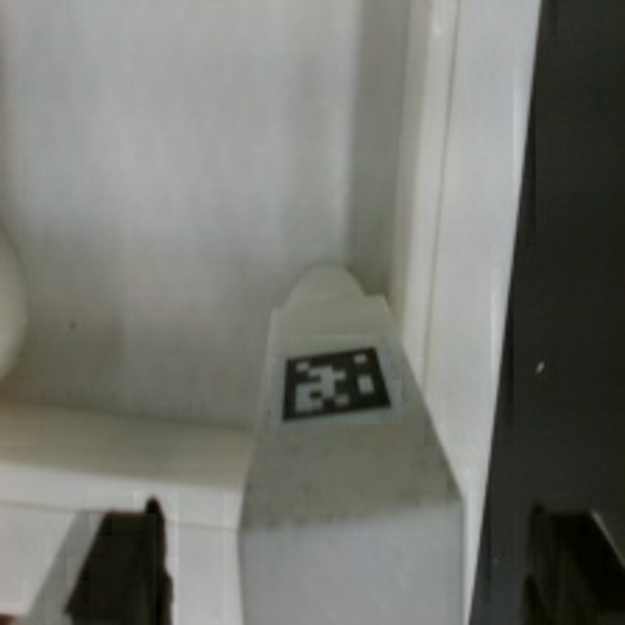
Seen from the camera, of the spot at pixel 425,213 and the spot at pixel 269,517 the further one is the spot at pixel 425,213.
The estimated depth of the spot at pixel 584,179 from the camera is 15.2 cm.
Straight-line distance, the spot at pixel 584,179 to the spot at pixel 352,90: 8.2 cm.
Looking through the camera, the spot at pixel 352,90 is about 14.3 cm away.
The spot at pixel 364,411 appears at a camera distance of 8.1 cm.
